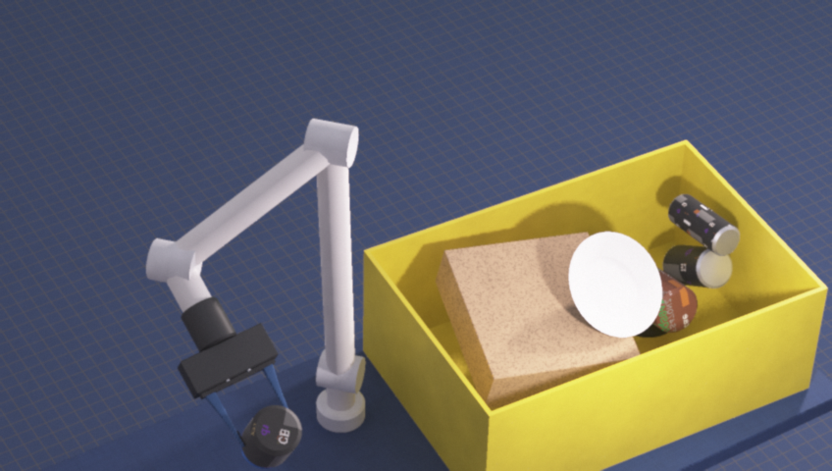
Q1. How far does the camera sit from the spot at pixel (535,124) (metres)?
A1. 5.45m

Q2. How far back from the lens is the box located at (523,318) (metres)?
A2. 3.65m

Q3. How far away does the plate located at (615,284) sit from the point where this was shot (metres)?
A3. 3.70m

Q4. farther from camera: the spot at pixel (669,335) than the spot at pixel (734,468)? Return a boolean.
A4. False

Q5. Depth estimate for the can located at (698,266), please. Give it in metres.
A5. 3.79m

